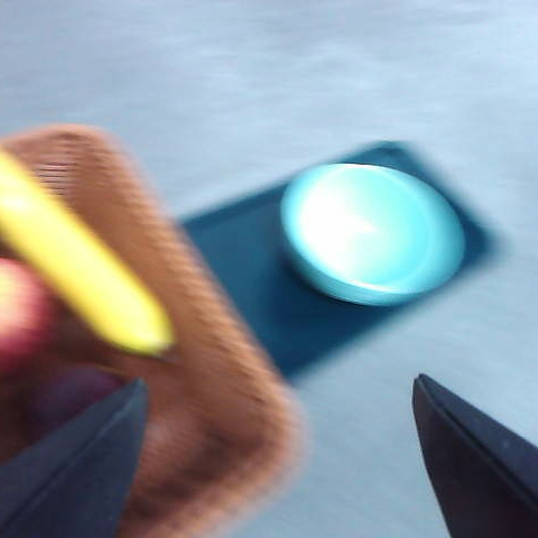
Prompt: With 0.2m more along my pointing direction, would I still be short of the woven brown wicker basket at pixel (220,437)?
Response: no

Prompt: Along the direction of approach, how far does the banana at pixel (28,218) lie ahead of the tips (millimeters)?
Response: 209mm

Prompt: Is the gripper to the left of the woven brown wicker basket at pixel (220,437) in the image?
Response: no

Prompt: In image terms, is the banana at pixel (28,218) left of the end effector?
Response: yes

